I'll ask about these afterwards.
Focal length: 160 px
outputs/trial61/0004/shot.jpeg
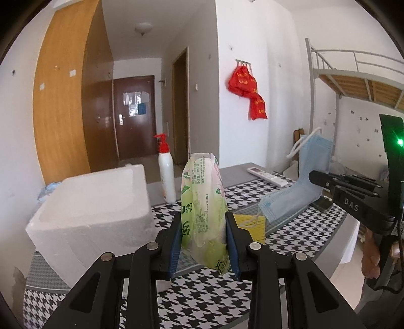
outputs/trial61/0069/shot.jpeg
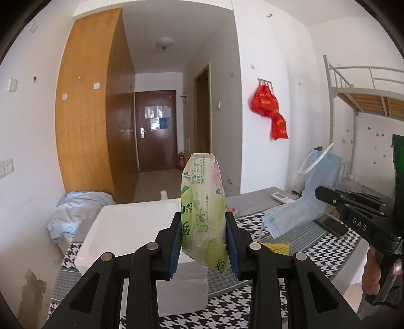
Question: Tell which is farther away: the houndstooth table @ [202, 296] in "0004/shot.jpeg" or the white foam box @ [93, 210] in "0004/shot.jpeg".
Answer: The houndstooth table.

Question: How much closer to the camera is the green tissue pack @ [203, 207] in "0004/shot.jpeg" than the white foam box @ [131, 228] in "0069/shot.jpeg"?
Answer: 12 cm.

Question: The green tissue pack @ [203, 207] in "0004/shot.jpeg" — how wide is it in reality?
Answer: 3 cm.

